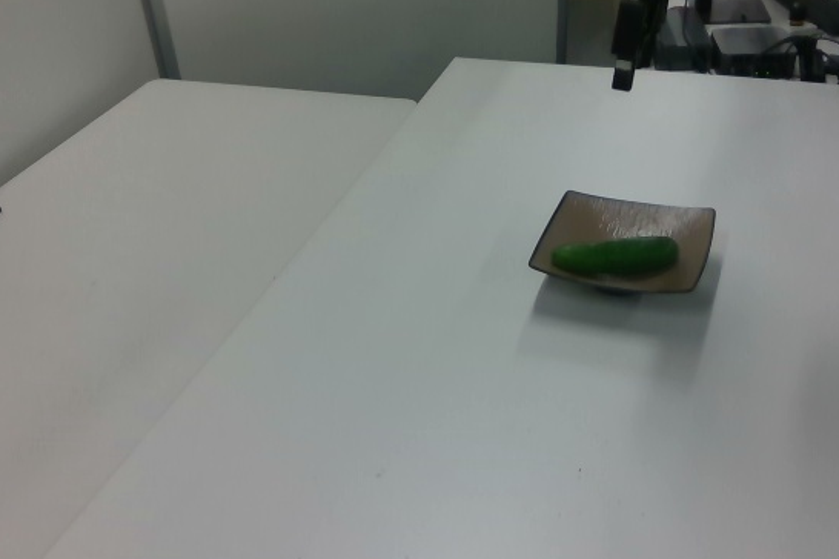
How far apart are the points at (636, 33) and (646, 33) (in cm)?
3.3
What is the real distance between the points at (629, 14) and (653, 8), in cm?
5.0
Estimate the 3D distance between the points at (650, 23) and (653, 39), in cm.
8.6
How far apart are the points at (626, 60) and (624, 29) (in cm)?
3.9
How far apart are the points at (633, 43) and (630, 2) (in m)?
0.04
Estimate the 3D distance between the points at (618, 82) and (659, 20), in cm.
9.9
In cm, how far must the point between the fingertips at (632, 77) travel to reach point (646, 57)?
4.5
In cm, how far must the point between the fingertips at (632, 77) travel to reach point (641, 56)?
4.5
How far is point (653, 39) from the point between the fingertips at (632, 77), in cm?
5.6
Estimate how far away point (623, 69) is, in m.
1.03
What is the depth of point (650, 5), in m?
1.02
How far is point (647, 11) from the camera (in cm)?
101.3
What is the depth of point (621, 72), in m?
1.03
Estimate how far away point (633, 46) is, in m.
1.00
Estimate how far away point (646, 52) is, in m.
1.11
